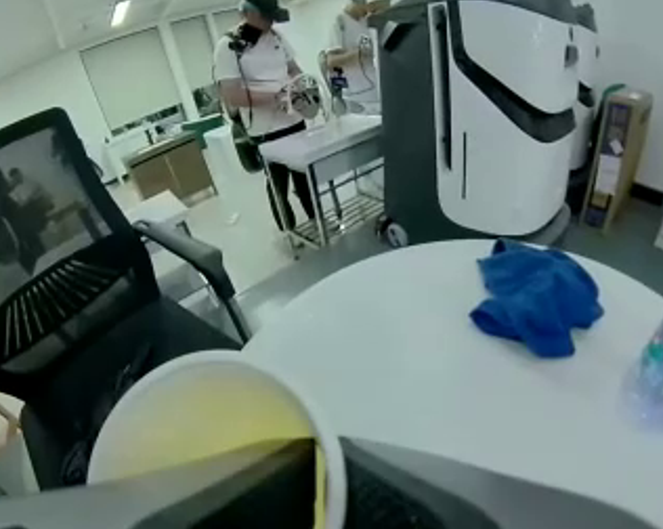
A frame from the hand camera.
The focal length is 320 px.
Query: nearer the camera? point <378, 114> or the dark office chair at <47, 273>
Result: The dark office chair at <47, 273>
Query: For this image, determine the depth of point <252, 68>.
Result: About 58.8 in
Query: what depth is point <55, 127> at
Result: About 20.7 in
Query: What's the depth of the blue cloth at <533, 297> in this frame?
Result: About 9.5 in
